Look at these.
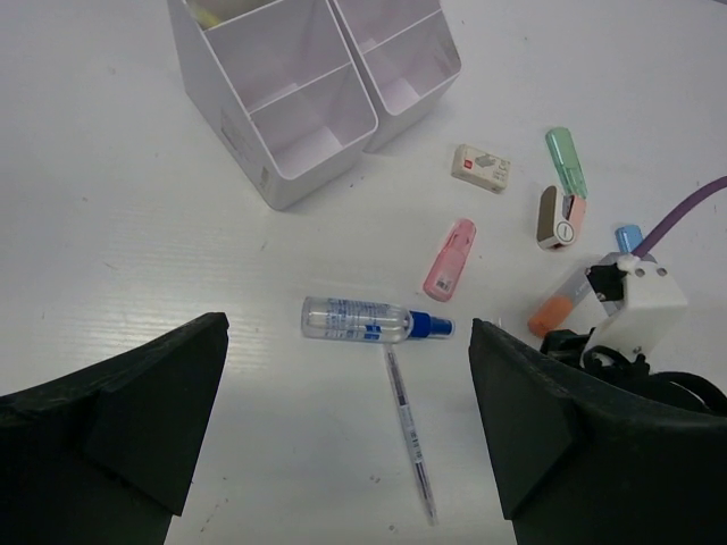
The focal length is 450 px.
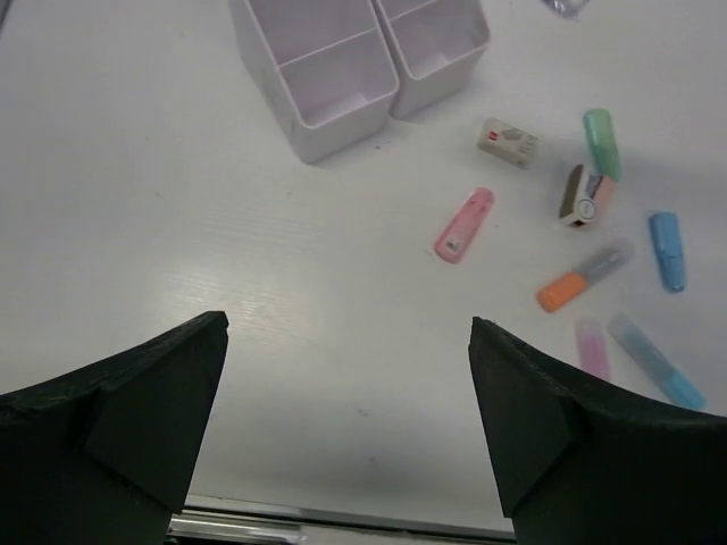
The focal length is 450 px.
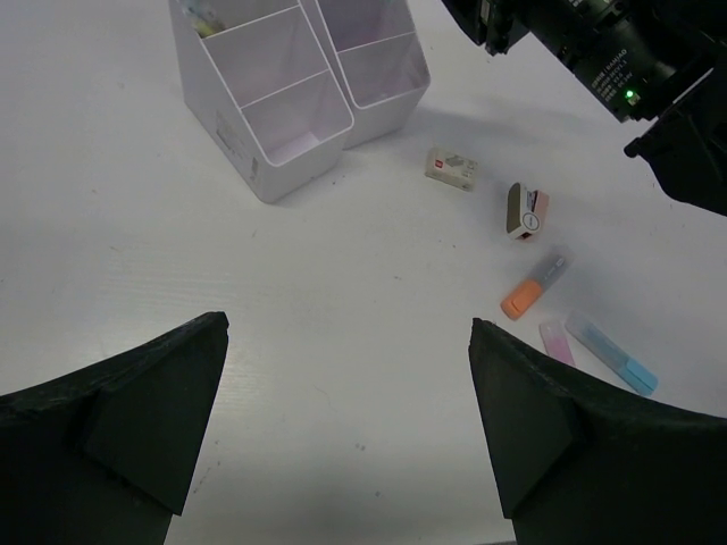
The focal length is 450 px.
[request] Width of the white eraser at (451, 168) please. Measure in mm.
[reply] Probably around 34 mm.
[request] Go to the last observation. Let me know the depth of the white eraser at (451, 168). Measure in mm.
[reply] About 483 mm.
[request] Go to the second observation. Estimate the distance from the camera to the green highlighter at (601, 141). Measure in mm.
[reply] That's 473 mm.
